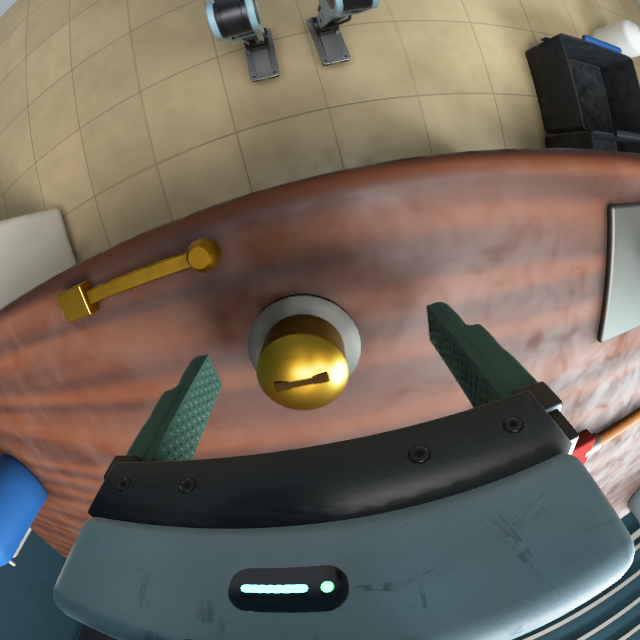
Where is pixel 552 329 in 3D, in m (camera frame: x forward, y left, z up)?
(0.186, -0.172, -0.007)

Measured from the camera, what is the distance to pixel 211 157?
87.4 cm

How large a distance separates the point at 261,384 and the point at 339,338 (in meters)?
0.049

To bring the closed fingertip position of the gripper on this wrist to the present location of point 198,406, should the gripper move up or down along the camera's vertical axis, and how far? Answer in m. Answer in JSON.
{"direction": "down", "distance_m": 0.025}

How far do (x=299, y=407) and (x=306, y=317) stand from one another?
0.049 meters

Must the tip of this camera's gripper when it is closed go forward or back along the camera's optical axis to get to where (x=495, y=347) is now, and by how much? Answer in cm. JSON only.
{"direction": "back", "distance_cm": 5.4}

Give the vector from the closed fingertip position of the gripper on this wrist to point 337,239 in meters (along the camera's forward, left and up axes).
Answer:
(0.010, -0.010, 0.057)

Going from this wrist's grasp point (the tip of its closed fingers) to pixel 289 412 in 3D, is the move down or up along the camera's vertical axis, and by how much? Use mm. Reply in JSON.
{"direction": "down", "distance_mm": 50}

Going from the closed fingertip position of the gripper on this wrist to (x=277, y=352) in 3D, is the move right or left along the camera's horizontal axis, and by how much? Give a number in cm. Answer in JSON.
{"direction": "left", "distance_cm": 2.0}

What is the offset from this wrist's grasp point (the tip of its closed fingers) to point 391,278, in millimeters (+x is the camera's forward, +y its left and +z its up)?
(19, -41, 37)

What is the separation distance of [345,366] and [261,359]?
4.3 centimetres

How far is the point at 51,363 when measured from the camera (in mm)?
195

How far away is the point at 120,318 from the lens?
0.179 meters

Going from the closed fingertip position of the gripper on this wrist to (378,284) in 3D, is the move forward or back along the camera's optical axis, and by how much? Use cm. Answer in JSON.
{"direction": "forward", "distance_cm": 2.0}

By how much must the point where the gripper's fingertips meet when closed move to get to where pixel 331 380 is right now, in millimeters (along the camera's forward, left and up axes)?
(2, -7, -17)

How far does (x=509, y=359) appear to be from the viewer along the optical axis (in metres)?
0.089

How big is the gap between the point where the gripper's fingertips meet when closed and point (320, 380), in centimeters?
1.6

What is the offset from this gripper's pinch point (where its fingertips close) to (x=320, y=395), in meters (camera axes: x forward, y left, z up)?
(0.006, -0.001, -0.025)

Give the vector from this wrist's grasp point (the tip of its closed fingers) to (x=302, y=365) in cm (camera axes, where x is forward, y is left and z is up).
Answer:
(-0.2, 0.8, -0.8)

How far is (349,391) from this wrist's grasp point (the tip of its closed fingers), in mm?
63
